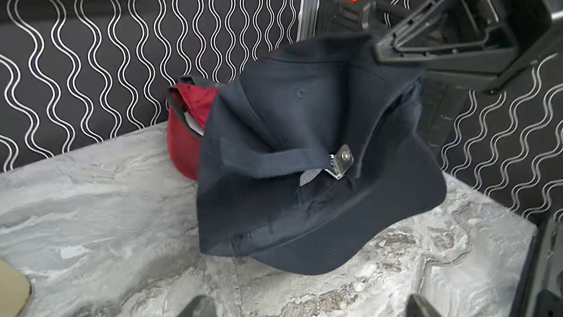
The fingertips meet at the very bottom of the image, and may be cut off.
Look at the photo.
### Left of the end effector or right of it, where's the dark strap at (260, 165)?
left

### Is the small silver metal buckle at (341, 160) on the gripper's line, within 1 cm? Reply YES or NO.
NO

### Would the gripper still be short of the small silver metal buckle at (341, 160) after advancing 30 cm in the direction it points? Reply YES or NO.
NO

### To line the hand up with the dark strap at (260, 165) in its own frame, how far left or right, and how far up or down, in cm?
left by 3.8 cm, down by 2.3 cm

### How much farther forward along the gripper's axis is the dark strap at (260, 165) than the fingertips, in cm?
~12.8 cm

